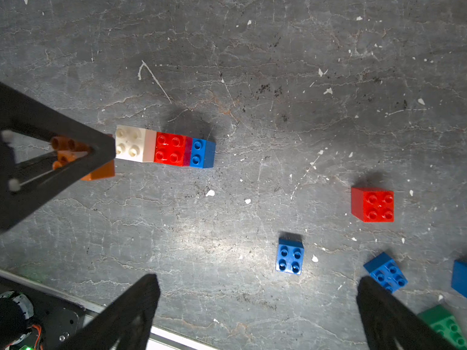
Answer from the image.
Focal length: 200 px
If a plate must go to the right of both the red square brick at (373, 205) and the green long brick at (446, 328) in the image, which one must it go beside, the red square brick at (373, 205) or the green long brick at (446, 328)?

The green long brick.

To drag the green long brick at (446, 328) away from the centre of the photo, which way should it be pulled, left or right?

Right.

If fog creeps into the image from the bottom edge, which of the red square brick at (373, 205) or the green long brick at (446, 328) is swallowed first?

The green long brick.

